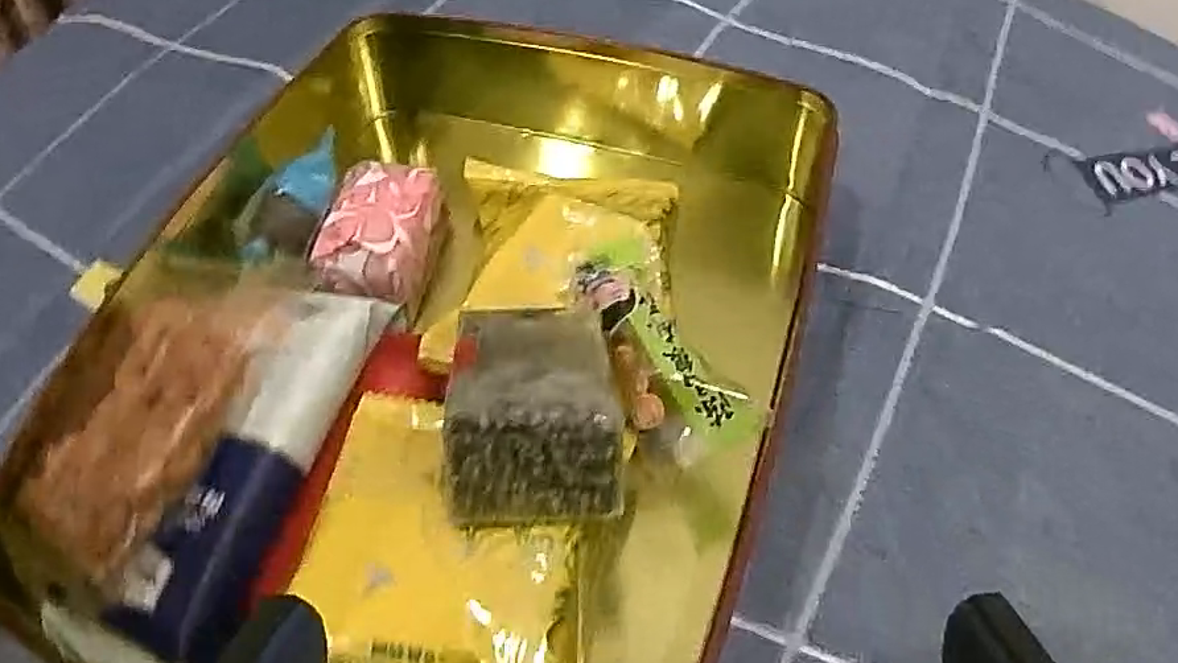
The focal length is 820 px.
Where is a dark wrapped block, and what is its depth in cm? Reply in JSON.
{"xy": [528, 432], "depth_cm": 16.1}
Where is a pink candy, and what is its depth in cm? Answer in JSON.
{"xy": [377, 227], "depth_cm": 23.9}
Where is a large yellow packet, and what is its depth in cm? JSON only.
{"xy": [443, 643], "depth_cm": 15.4}
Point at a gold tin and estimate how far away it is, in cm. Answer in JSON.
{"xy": [773, 221], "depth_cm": 27.9}
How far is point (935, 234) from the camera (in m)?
0.28
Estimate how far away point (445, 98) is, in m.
0.30
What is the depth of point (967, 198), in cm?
29.4
